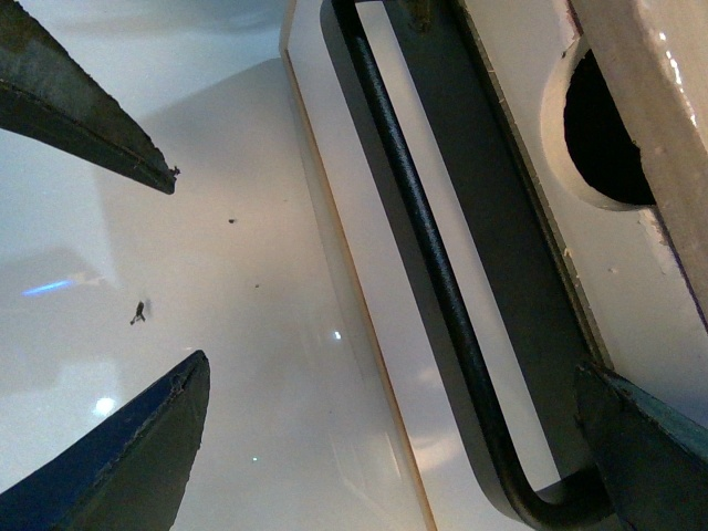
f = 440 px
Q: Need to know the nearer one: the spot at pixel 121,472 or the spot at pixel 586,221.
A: The spot at pixel 121,472.
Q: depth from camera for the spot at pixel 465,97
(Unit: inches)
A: 4.7 inches.
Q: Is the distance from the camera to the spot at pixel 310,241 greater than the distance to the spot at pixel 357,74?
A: Yes.
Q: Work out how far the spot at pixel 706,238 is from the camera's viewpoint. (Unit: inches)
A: 3.2 inches.
